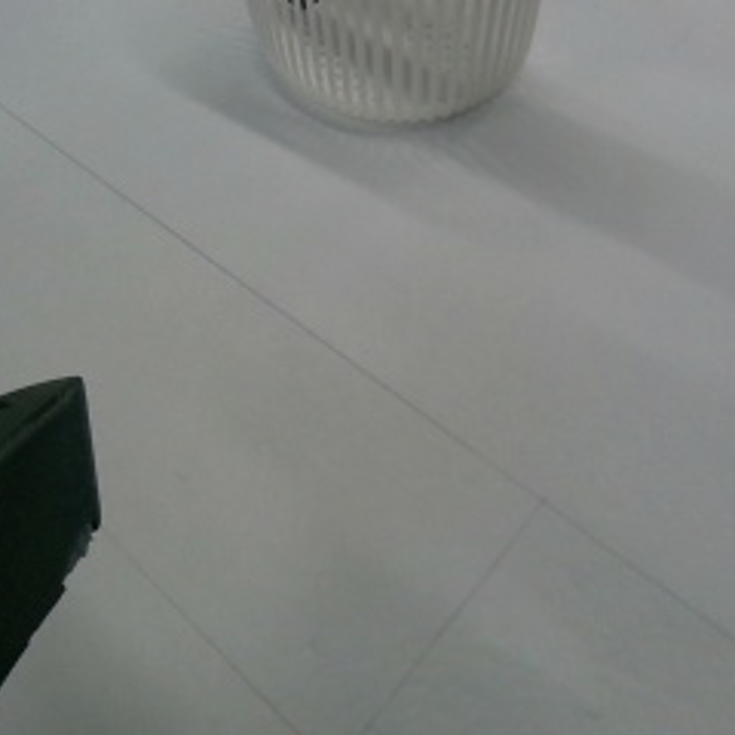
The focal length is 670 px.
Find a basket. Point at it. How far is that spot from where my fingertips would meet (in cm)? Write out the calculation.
Where the fingertips would meet: at (412, 405), depth ≈ 11.2 cm
Basket: at (396, 56), depth ≈ 24.6 cm
Ahead = object depth - fingertip depth = 24.6 - 11.2 = 13.4 cm
Right of the fingertips ≈ 0.5 cm
Down from the fingertips ≈ -12.1 cm
Straight-line distance = sqrt(ahead^2 + right^2 + down^2) = sqrt(13.4^2 + 0.5^2 + (-12.1)^2) = 18.1 cm
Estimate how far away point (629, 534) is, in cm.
19.1
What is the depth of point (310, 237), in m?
0.255
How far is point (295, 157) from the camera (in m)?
0.276
